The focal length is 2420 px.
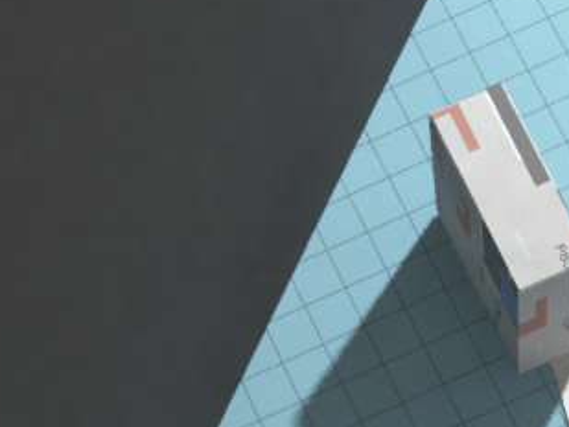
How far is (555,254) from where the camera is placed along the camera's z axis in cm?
80.9

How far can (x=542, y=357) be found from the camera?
880mm

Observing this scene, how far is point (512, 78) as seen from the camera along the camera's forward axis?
934mm

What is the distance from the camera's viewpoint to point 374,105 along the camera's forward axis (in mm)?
933
